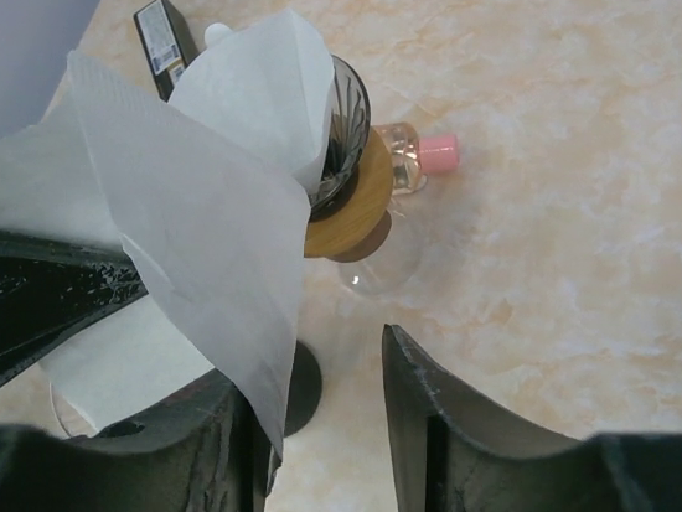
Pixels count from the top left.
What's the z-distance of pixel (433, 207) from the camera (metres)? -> 0.440
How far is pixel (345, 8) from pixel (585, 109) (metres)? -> 0.293
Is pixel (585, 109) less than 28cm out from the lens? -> no
